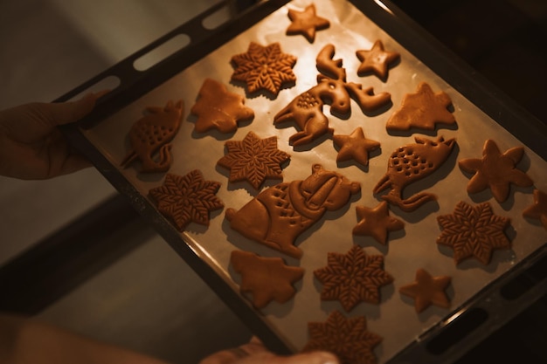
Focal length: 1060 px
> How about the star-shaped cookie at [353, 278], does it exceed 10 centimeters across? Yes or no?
no
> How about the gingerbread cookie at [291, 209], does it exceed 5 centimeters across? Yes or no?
yes
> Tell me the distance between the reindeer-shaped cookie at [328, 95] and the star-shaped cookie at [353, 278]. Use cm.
17.4 centimeters
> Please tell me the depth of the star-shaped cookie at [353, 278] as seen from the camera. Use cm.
86.3 centimeters
